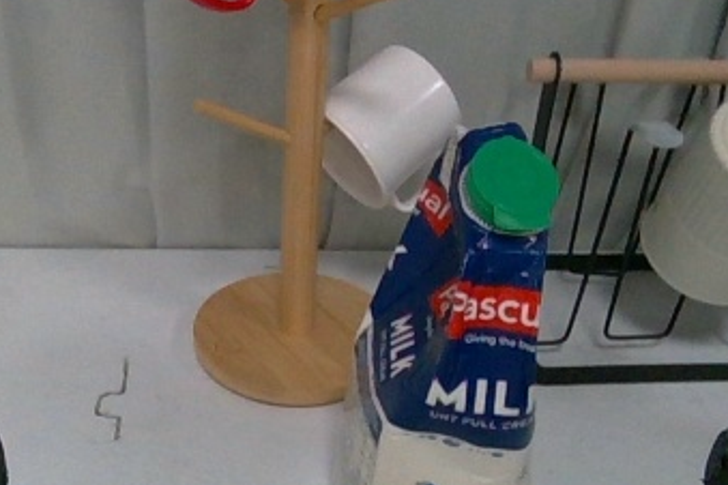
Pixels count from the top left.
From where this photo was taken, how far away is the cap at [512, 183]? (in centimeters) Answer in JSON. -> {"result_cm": 28}
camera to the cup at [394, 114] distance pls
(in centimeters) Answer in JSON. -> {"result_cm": 46}
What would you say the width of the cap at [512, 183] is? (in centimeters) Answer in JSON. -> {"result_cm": 3}
